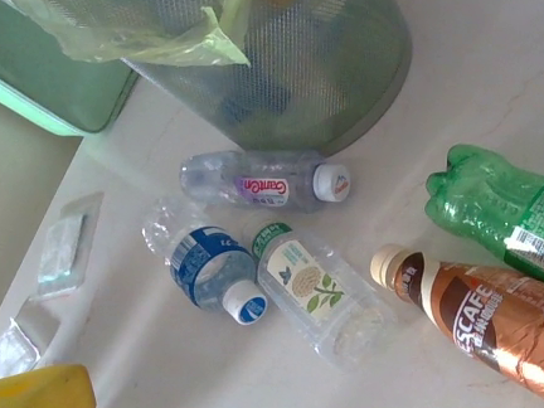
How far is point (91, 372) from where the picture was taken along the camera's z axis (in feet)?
1.726

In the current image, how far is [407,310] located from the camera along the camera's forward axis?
1.166 ft

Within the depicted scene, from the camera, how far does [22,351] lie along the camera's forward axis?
1.991 ft

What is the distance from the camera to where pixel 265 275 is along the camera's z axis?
14.76 inches

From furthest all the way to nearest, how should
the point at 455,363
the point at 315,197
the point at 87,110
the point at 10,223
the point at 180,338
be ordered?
the point at 10,223, the point at 87,110, the point at 180,338, the point at 315,197, the point at 455,363

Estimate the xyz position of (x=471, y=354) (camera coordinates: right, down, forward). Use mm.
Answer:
(117, 88, 278)

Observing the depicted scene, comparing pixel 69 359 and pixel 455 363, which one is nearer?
pixel 455 363

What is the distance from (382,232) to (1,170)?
23.55 inches

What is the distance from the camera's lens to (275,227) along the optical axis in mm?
415

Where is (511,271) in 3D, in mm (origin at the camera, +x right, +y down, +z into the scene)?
(145, 41, 285)

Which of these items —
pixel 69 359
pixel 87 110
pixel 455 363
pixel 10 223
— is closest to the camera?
pixel 455 363

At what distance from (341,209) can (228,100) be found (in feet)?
0.438

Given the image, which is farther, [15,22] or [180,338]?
[15,22]

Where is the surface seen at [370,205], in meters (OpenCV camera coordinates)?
(0.085, 0.002, 0.417)

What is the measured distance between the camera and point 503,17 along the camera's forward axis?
42.6cm

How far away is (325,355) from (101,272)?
360mm

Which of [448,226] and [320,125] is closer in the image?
[448,226]

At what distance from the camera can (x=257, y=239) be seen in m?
0.417

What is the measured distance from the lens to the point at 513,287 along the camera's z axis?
0.268 m

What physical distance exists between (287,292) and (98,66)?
50.9cm

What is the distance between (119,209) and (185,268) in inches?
9.74

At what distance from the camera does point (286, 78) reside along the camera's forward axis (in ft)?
1.251

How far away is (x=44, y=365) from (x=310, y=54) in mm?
459
